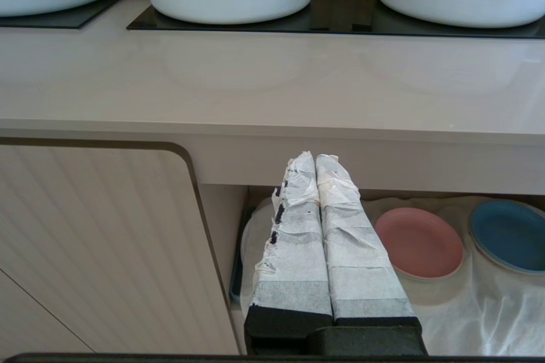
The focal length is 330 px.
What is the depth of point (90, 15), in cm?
59.1
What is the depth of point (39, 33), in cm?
54.7
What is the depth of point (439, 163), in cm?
39.3
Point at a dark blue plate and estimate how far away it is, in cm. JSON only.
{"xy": [516, 236], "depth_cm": 74.7}
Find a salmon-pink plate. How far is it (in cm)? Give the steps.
Position in the image: (419, 243)
Edge pixels: (404, 207), (439, 277)
Span in the image = √((439 − 404)² + (277 − 207)²) = 78 px
Real span ≈ 18.0 cm
Depth = focal length × real span ÷ span in the image = 330 × 18.0 ÷ 78 = 76.2 cm
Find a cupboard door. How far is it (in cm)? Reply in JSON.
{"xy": [80, 247], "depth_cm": 53.3}
